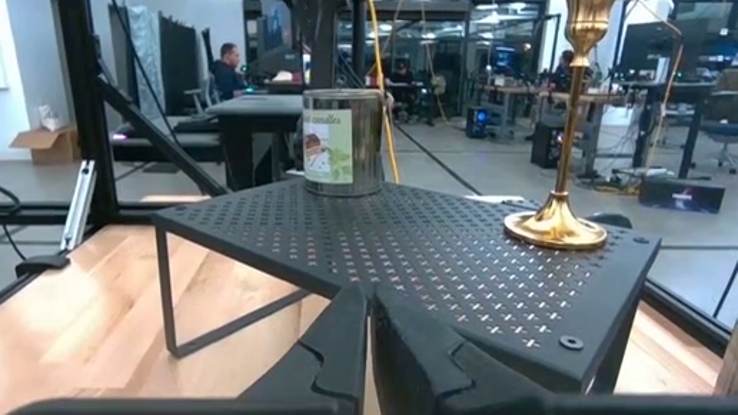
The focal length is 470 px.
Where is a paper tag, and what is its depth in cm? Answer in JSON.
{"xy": [326, 122], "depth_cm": 40.3}
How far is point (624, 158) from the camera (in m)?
4.201
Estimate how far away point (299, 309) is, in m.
0.503
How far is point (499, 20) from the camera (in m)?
5.055
